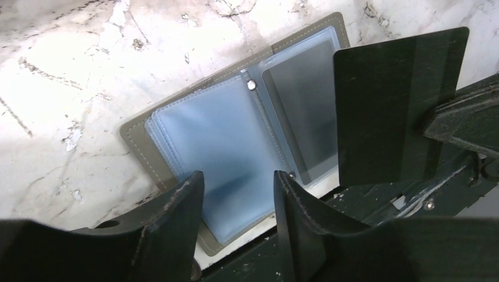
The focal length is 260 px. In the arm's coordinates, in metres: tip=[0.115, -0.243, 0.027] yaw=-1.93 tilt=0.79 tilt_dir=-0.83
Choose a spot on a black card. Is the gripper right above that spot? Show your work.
Black card: at (397, 74)
Spot straight below the gripper: (229, 168)
Gap right in the picture ≈ 0.057 m
Gap up in the picture ≈ 0.056 m
Picture right, in the arm's axes = (cos(yaw), sin(yaw)) = (cos(-1.93), sin(-1.93)) = (-0.352, -0.936)
Picture up, in the arm's axes = (-sin(yaw), cos(yaw)) = (0.936, -0.352)
Move = gap right × picture right + gap up × picture up = 0.057 × (-0.352, -0.936) + 0.056 × (0.936, -0.352) = (0.032, -0.073) m
Goal = tip + move = (0.115, -0.243) + (0.032, -0.073) = (0.147, -0.316) m
Distance to move = √(0.032² + (-0.073)²) = 0.080 m
Lined up (within 0.02 m)? 0.080 ≥ 0.02, so no
